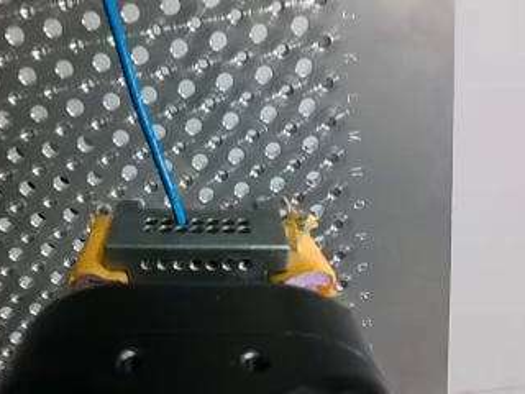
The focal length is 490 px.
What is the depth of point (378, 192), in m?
0.272
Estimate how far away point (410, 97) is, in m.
0.251
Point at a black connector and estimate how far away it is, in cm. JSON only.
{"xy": [194, 256], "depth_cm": 11.9}
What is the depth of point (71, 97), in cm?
26.0
